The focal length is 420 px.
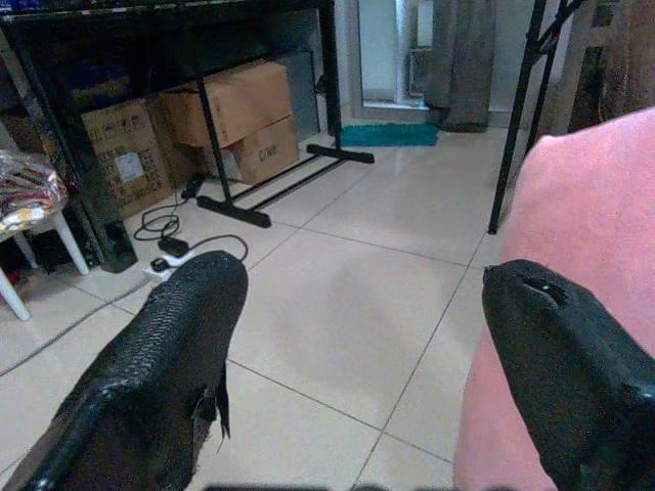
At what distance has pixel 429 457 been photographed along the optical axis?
2.278 ft

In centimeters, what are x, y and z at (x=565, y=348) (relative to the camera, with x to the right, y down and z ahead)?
(3.8, 1.7, 6.9)

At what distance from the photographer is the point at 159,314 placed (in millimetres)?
68

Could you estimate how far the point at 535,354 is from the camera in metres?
0.077

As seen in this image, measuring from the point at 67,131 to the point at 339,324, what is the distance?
0.816 metres

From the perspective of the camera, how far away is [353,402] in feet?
2.594

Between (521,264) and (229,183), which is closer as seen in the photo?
(521,264)

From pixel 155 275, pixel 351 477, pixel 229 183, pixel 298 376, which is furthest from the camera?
pixel 229 183

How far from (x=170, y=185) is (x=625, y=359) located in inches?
66.35

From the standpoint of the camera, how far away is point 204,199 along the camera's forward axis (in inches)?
58.66

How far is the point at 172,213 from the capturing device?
147.9 centimetres

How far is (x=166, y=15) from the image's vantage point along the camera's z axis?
114.9 cm

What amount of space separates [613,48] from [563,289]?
0.619 m

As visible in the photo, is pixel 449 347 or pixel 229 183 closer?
pixel 449 347

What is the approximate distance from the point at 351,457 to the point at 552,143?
0.591 meters

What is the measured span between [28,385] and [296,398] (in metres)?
0.575

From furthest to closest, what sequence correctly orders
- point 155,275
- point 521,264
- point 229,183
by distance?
point 229,183, point 155,275, point 521,264

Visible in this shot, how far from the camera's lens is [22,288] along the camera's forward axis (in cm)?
116.0

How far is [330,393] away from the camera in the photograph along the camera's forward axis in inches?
31.84

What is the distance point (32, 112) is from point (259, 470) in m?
0.967

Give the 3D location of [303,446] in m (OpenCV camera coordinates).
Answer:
(-0.053, 0.351, 0.723)

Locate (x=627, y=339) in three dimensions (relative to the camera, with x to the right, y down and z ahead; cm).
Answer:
(4.5, 1.5, 6.4)

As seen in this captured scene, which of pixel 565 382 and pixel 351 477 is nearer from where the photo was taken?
pixel 565 382
